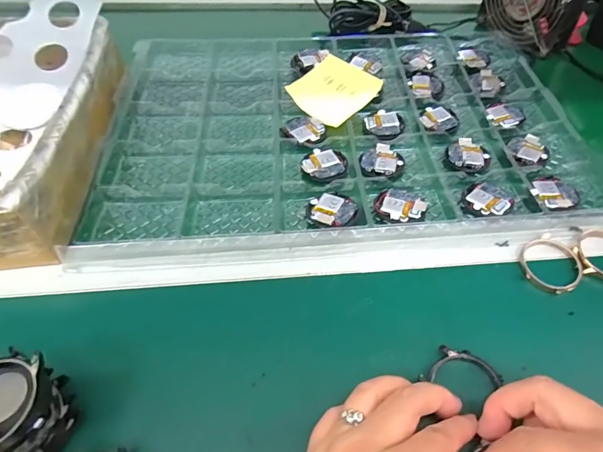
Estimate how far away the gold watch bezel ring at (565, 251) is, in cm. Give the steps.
Opposite edges: (520, 265), (582, 265)
Physical size ~ 4.8 cm
Apparent size = 582 - 520 = 62 px
Focal length ~ 410 px
Depth = focal length * physical size / apparent size = 410 * 4.8 / 62 = 31.7 cm
